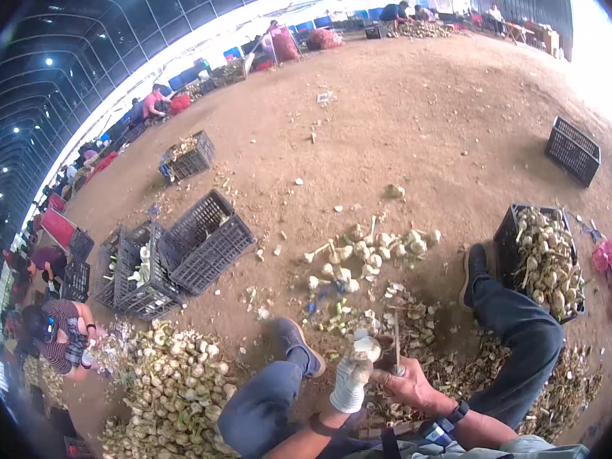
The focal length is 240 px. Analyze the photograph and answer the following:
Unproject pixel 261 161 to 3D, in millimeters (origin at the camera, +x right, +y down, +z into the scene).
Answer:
(-317, -481, 1593)

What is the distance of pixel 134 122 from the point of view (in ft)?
15.38

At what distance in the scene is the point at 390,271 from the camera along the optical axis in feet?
2.90

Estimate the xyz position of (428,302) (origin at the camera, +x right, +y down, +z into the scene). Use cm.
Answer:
(45.5, 27.5, 76.0)

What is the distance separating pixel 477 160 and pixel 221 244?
1480 mm

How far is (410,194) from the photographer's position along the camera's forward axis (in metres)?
1.08

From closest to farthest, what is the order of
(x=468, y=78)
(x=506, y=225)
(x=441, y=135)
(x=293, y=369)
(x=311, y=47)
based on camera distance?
(x=293, y=369)
(x=506, y=225)
(x=441, y=135)
(x=468, y=78)
(x=311, y=47)

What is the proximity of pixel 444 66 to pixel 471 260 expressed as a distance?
246.7 cm

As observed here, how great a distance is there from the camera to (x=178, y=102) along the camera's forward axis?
3.69 meters

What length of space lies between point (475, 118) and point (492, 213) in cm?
92.5

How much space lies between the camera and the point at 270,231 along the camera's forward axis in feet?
3.93

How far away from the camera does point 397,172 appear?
118.2 centimetres

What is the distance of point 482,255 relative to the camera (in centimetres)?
69.3

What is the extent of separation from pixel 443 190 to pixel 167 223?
1780 mm

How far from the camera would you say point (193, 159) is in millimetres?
1683

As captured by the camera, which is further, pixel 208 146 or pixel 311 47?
pixel 311 47

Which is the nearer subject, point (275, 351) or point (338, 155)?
point (275, 351)

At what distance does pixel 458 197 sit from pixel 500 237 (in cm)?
32.8

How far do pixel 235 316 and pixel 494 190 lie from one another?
1434 millimetres

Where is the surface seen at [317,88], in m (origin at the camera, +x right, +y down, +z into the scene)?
(0.103, -1.425, 2.079)

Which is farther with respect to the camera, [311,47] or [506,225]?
[311,47]

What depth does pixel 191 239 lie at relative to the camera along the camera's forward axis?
121.4 centimetres

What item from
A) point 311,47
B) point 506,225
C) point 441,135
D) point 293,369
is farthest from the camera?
point 311,47
